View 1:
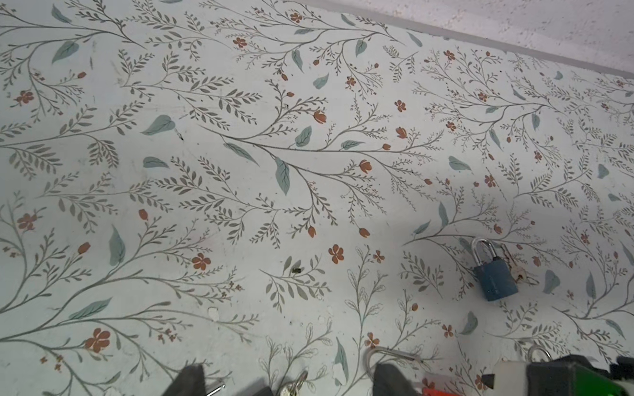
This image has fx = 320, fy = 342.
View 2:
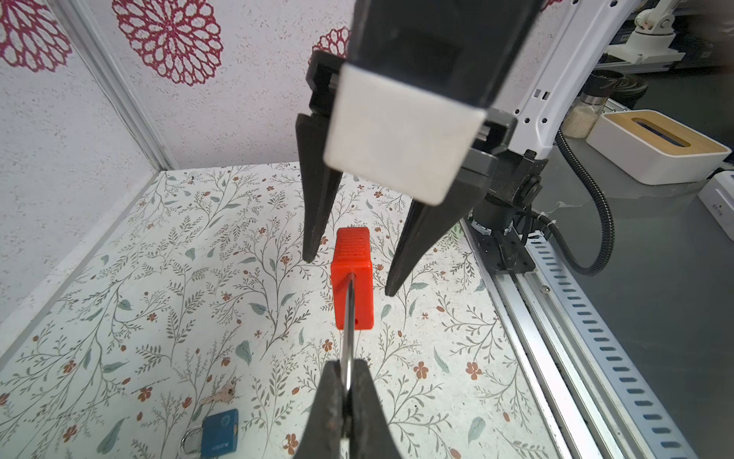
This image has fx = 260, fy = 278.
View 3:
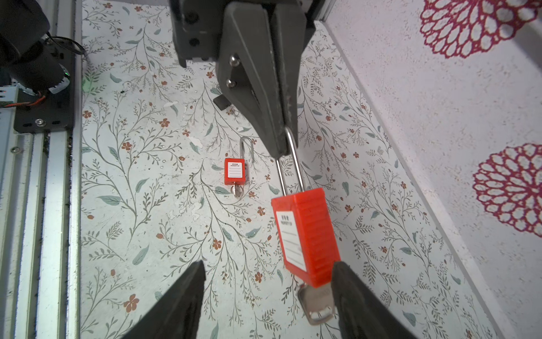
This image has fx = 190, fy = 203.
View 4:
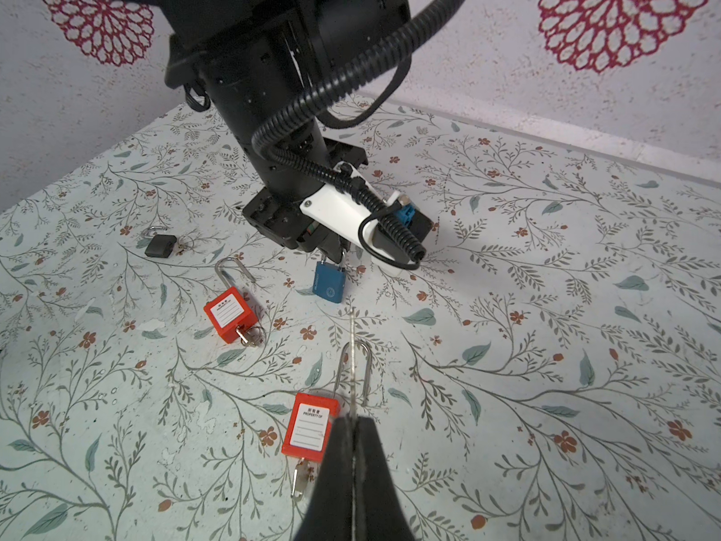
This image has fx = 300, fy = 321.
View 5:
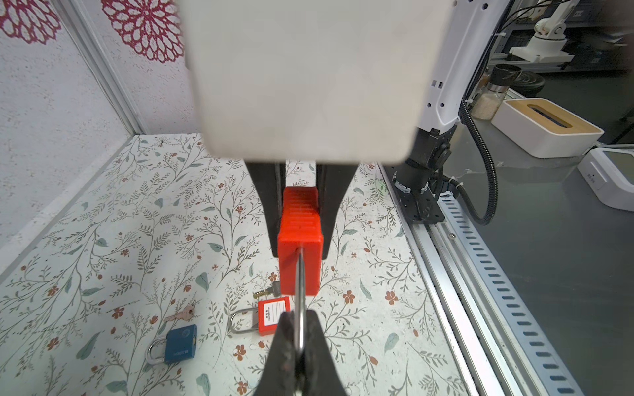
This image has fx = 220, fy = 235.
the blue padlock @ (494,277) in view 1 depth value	353mm
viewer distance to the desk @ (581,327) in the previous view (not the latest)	306mm
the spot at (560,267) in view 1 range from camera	410mm
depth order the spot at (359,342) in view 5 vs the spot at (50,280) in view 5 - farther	the spot at (50,280) in view 5
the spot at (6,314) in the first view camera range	211mm
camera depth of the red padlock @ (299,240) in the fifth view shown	99mm
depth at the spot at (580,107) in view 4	461mm
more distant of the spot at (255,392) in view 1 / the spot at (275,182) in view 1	the spot at (275,182) in view 1
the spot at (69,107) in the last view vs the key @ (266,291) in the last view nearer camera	the key @ (266,291) in the last view
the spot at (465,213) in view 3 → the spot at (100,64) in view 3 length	895mm
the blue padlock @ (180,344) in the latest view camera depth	292mm
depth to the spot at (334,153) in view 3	477mm
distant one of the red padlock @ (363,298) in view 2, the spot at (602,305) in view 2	the spot at (602,305) in view 2
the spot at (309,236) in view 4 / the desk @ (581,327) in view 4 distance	279mm
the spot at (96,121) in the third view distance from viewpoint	349mm
